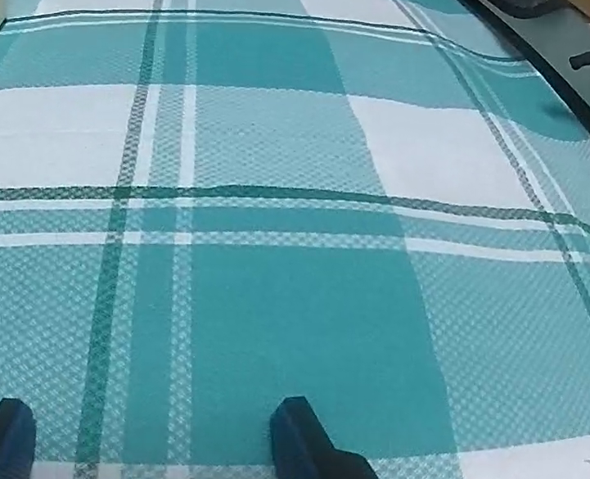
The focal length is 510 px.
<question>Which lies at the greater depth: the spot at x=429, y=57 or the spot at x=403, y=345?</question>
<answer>Probably the spot at x=429, y=57.</answer>
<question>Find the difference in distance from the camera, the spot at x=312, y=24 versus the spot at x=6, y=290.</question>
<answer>16.7 cm more distance.</answer>
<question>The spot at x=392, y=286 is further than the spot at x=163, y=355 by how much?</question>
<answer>Approximately 3.3 cm.</answer>
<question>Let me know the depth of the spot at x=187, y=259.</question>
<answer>The depth is 15.3 cm.</answer>
